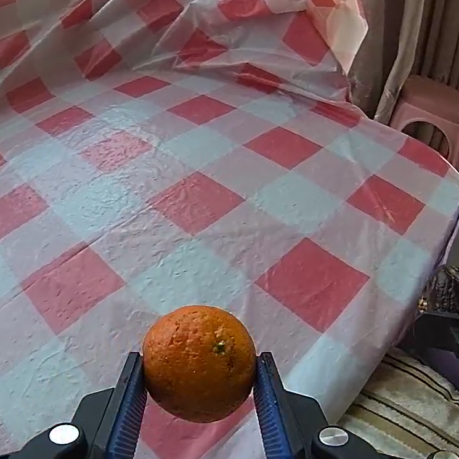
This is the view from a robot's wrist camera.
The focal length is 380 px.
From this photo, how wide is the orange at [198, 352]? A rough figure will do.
3 cm
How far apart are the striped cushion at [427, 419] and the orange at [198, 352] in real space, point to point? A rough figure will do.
16 cm
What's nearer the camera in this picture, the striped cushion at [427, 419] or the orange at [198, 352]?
the orange
